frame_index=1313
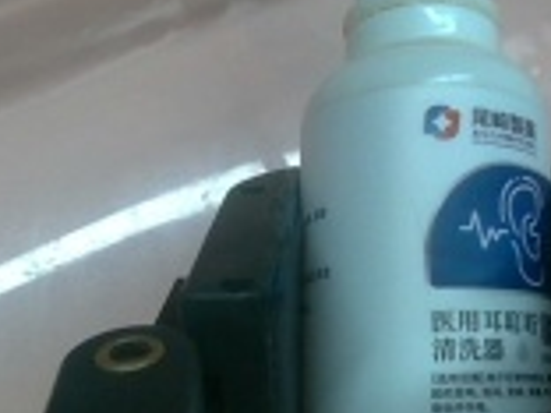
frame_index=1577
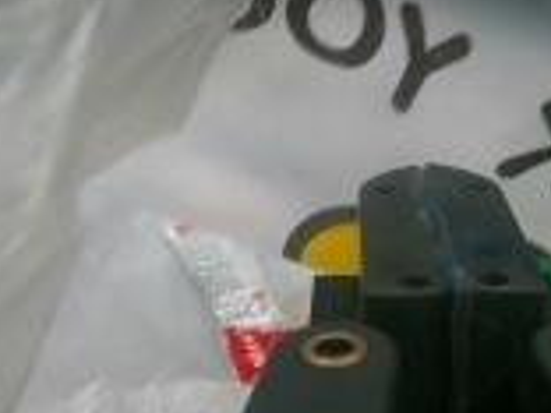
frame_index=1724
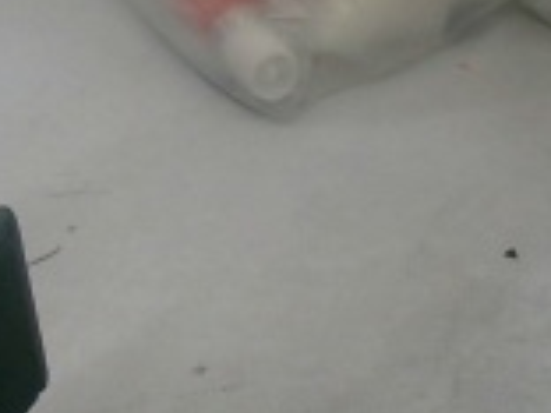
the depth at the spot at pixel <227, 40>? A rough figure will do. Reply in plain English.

The depth is 192 mm.

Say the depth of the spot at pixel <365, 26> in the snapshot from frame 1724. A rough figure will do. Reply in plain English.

Approximately 199 mm.

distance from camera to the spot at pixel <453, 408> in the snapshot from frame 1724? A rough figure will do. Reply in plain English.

Around 134 mm.

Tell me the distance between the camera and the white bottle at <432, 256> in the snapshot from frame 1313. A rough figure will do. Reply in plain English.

81 mm, roughly.

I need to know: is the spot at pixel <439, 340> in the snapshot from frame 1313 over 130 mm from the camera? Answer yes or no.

no

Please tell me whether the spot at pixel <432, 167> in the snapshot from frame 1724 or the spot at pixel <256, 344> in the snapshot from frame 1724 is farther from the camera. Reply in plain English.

The spot at pixel <432, 167> in the snapshot from frame 1724, by depth.

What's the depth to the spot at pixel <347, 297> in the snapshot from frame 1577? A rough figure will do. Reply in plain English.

Approximately 103 mm.

